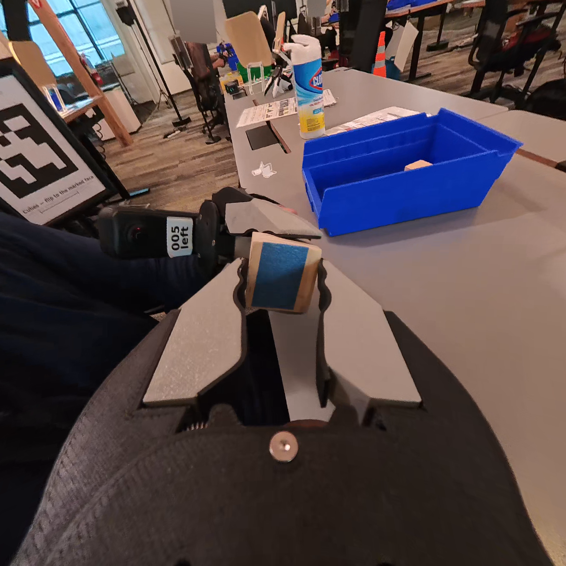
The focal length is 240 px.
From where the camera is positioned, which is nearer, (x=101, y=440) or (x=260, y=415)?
(x=101, y=440)

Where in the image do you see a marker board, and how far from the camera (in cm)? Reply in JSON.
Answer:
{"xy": [36, 147], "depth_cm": 57.1}

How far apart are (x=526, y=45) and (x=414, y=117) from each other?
261.5 centimetres

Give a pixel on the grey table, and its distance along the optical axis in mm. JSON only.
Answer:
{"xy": [444, 321], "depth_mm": 293}

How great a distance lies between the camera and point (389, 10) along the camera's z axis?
11.045ft

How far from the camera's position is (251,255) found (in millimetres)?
130

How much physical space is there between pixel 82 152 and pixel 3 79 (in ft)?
0.54

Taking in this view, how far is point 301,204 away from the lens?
534 mm

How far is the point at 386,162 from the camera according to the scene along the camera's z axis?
530 mm

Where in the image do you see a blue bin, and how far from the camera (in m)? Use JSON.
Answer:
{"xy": [398, 202], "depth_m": 0.387}

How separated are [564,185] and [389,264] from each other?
0.35 metres

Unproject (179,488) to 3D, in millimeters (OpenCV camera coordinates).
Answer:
(-19, 38, 44)

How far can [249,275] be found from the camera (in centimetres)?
13.3

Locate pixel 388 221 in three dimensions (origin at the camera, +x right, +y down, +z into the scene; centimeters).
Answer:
(18.6, -10.8, 42.0)

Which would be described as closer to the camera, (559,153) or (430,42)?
(559,153)

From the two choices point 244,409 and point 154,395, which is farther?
point 244,409

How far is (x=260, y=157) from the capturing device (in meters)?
0.77

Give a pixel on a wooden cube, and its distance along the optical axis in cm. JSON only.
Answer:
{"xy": [280, 277], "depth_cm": 13.5}

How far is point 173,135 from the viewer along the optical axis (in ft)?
13.76

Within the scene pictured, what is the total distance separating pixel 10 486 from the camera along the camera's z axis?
181 mm

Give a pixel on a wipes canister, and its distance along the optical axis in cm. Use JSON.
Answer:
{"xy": [307, 88], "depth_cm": 68.3}

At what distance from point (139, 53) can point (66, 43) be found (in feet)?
6.70
